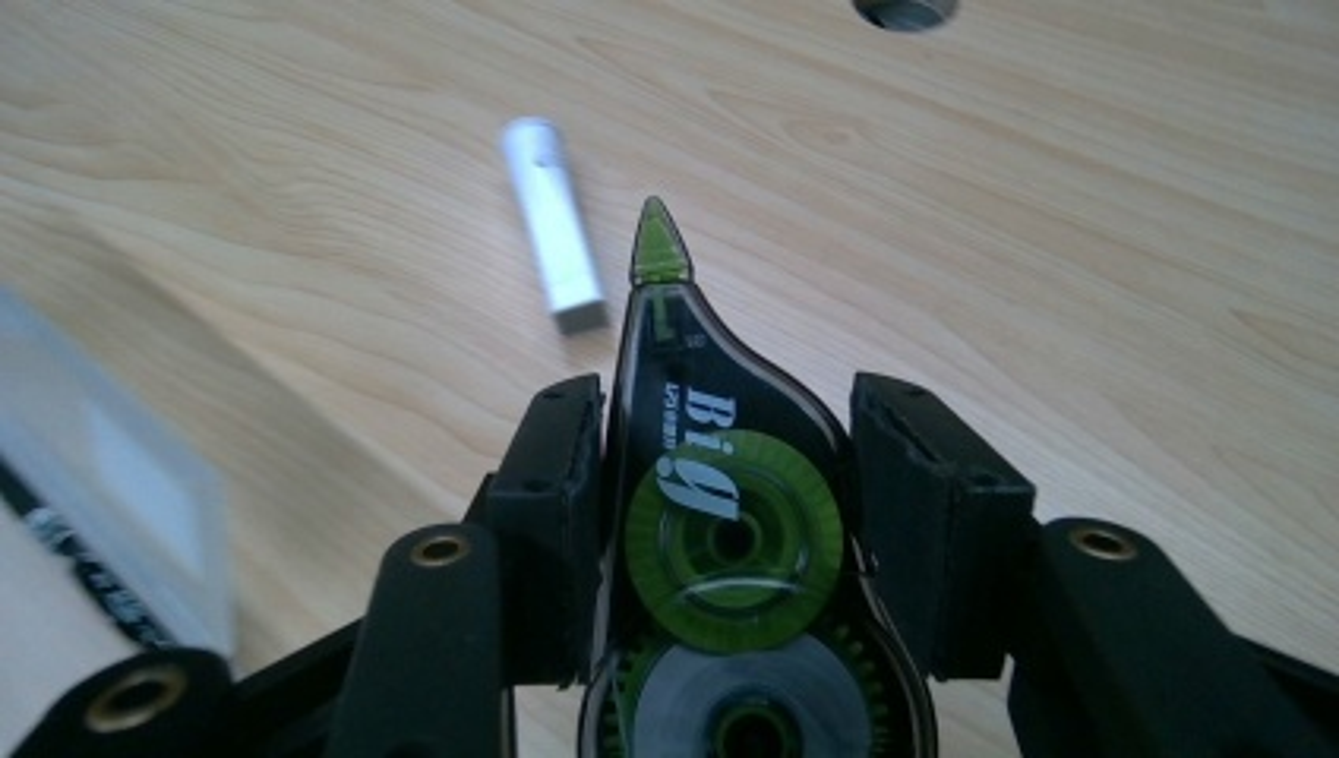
Tearing strips off a print of this image starting at its bottom, which of the dark correction tape dispenser or the white stick-shaped eraser is torn away first? Return JSON. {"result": "the dark correction tape dispenser"}
Treated as a south-up map, would the dark correction tape dispenser lie to the north of the white stick-shaped eraser? Return JSON. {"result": "yes"}
